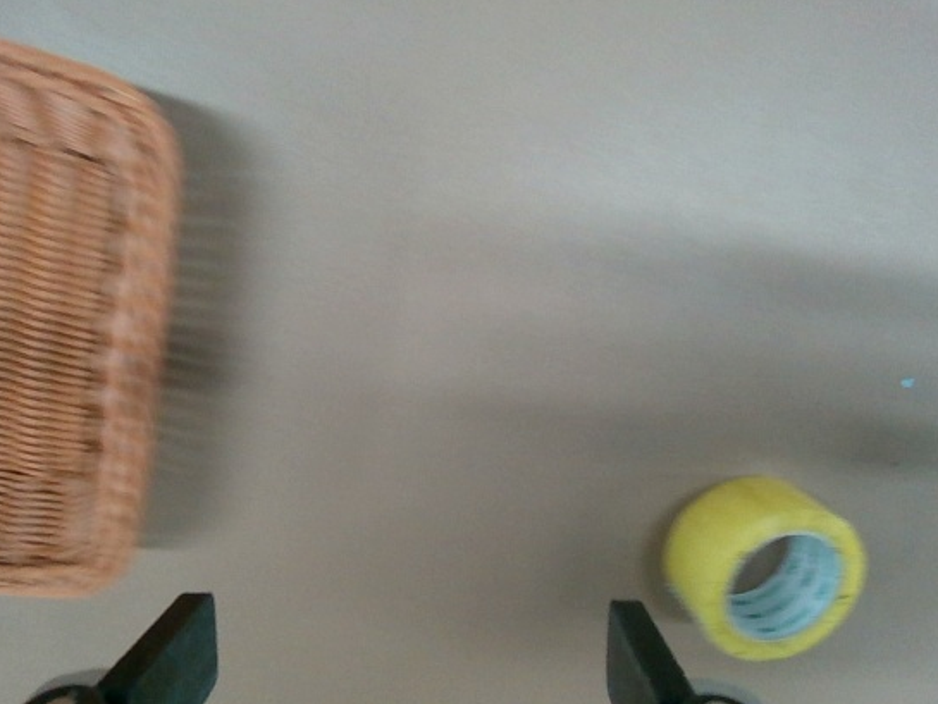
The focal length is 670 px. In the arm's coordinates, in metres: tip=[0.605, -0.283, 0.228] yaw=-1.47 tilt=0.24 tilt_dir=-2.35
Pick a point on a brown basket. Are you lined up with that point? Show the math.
Brown basket: at (38, 164)
Going straight down, the gripper lands at: (374, 385)
Error right in the picture ≈ -0.156 m
Error up in the picture ≈ 0.123 m
Picture right, in the arm's axes = (cos(yaw), sin(yaw)) = (cos(-1.47), sin(-1.47)) = (0.101, -0.995)
Picture up, in the arm's axes = (-sin(yaw), cos(yaw)) = (0.995, 0.101)
Move = error right × picture right + error up × picture up = -0.156 × (0.101, -0.995) + 0.123 × (0.995, 0.101) = (0.107, 0.168) m
Goal = tip + move = (0.605, -0.283) + (0.107, 0.168) = (0.712, -0.115) m
Length of the move = √(0.107² + 0.168²) = 0.199 m
Lined up (within 0.02 m)? 0.199 ≥ 0.02, so no
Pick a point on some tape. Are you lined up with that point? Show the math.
Tape: at (777, 620)
Going straight down, the gripper lands at: (374, 385)
Error right in the picture ≈ 0.253 m
Error up in the picture ≈ -0.169 m
Picture right, in the arm's axes = (cos(yaw), sin(yaw)) = (cos(-1.47), sin(-1.47)) = (0.101, -0.995)
Picture up, in the arm's axes = (-sin(yaw), cos(yaw)) = (0.995, 0.101)
Move = error right × picture right + error up × picture up = 0.253 × (0.101, -0.995) + (-0.169) × (0.995, 0.101) = (-0.143, -0.269) m
Goal = tip + move = (0.605, -0.283) + (-0.143, -0.269) = (0.462, -0.552) m
Length of the move = √((-0.143)² + (-0.269)²) = 0.305 m
Lined up (within 0.02 m)? 0.305 ≥ 0.02, so no
